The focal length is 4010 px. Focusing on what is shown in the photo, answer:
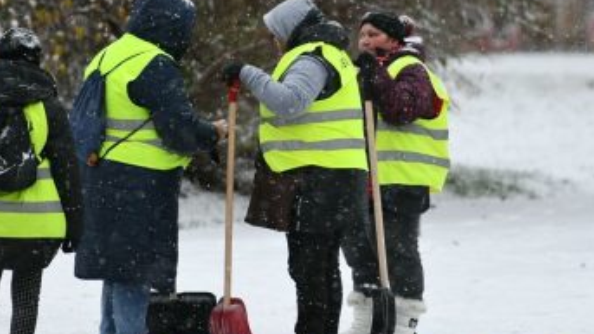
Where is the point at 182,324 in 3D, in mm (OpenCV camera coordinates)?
(-500, 689, 17510)

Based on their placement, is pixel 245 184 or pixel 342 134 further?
pixel 245 184

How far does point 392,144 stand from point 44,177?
2.92 m

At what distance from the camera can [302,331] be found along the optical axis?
58.4 ft

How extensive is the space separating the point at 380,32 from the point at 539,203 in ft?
71.1

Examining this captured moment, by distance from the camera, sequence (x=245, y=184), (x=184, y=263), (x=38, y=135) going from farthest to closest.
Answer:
(x=245, y=184)
(x=184, y=263)
(x=38, y=135)

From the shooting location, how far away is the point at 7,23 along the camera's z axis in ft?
107

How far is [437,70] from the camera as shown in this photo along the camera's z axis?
4339 centimetres

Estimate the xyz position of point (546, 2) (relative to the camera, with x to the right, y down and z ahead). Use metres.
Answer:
(2.71, -1.79, 43.59)

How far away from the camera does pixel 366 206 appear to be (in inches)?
710

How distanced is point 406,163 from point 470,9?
21.6 metres

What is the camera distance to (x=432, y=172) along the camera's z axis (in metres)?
19.3

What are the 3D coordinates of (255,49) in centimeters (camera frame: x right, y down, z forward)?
(-38, -107, 3654)

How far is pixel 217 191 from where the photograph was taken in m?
39.2

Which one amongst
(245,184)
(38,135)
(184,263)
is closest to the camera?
(38,135)

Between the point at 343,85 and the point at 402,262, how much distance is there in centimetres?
197

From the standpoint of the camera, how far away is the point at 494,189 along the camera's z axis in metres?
44.0

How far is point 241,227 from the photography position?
113ft

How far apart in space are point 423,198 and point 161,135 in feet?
7.33

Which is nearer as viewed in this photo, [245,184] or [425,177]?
[425,177]

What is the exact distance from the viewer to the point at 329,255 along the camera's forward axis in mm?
17718

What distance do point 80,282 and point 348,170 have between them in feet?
26.8

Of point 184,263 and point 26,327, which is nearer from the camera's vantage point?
point 26,327
